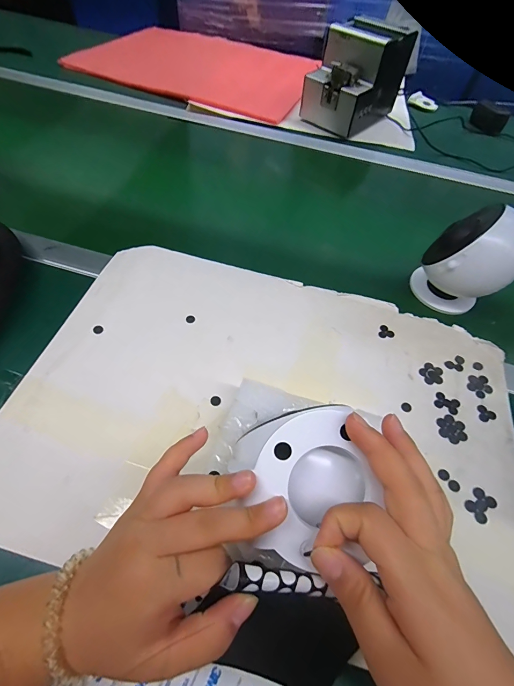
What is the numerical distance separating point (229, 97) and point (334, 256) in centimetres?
61.9

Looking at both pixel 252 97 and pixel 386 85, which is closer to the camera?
pixel 386 85

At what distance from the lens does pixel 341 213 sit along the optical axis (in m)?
1.130

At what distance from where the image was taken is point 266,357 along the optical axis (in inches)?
14.78

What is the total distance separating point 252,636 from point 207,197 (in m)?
1.098

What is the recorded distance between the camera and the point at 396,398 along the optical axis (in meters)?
0.353

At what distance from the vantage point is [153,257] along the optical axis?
42.6 centimetres

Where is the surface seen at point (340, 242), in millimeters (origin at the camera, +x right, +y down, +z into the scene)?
(299, -357, 1180)

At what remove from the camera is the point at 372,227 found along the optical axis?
112.4cm

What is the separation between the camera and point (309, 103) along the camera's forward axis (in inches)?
26.84

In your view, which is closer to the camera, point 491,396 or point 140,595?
point 140,595

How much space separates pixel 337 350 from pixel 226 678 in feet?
0.965

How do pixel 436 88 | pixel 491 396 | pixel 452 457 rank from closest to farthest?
pixel 452 457, pixel 491 396, pixel 436 88

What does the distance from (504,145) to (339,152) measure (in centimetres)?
36.0

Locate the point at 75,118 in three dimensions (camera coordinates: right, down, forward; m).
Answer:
(-0.381, -0.471, 0.694)

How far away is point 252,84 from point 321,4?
29.0 cm

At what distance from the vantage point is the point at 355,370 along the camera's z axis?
1.221ft

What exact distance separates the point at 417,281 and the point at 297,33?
86.4 centimetres

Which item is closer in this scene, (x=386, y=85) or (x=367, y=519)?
(x=367, y=519)

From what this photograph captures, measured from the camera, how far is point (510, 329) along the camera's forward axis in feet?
2.790

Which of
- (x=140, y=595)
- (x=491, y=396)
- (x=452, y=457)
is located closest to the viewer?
(x=140, y=595)

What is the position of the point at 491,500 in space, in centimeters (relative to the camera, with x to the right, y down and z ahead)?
(21.4, 14.4, 30.2)

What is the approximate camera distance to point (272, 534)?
18.4cm
